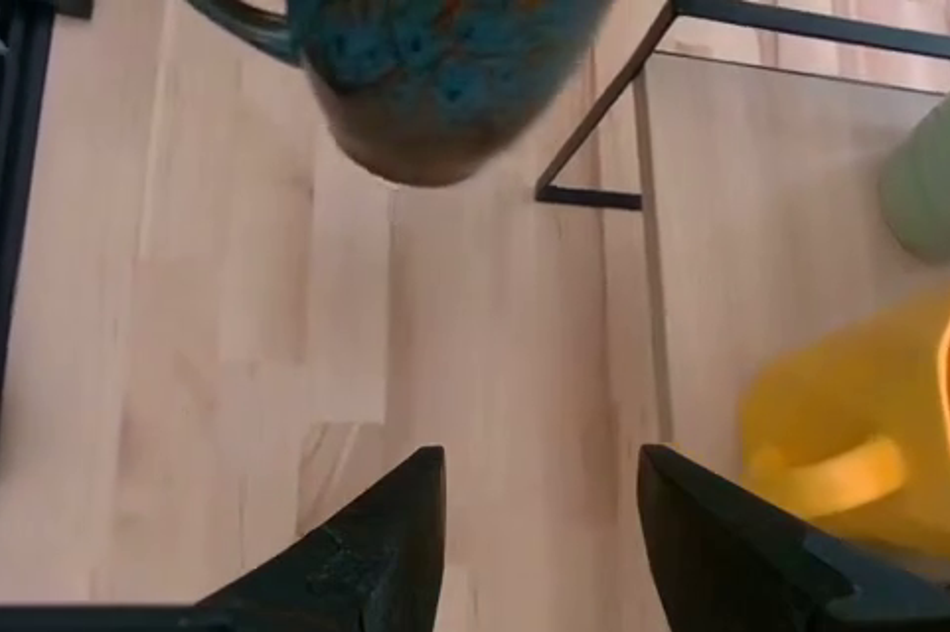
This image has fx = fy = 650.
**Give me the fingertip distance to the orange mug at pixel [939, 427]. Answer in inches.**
around 4.4 in

